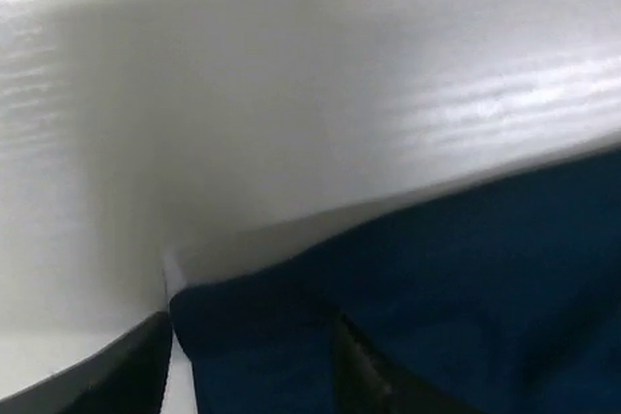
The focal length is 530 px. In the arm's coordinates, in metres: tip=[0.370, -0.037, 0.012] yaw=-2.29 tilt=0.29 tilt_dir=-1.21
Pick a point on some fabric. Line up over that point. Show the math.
Fabric: pixel (533, 294)
Spot straight below the gripper: (247, 321)
Error right in the picture ≈ 0.084 m
Error up in the picture ≈ 0.004 m
Picture right, in the arm's axes = (cos(yaw), sin(yaw)) = (cos(-2.29), sin(-2.29)) = (-0.659, -0.752)
Picture up, in the arm's axes = (-sin(yaw), cos(yaw)) = (0.752, -0.659)
Move = error right × picture right + error up × picture up = 0.084 × (-0.659, -0.752) + 0.004 × (0.752, -0.659) = (-0.052, -0.066) m
New position = tip + move = (0.370, -0.037) + (-0.052, -0.066) = (0.318, -0.103) m
Length of the move = √((-0.052)² + (-0.066)²) = 0.084 m
Lined up to begin with (within 0.02 m)? 0.084 ≥ 0.02, so no
